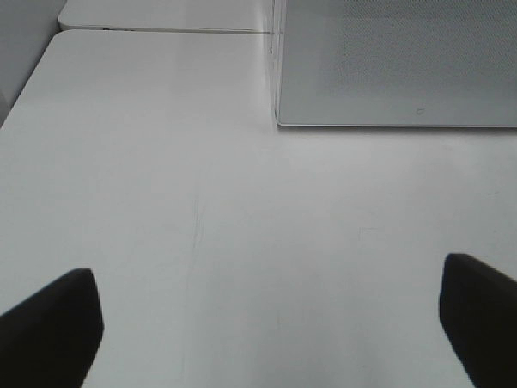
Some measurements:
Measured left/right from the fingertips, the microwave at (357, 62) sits 100 millimeters right.
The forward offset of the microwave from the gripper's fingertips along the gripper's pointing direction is 389 millimeters.
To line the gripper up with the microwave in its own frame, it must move 35 millimeters up.
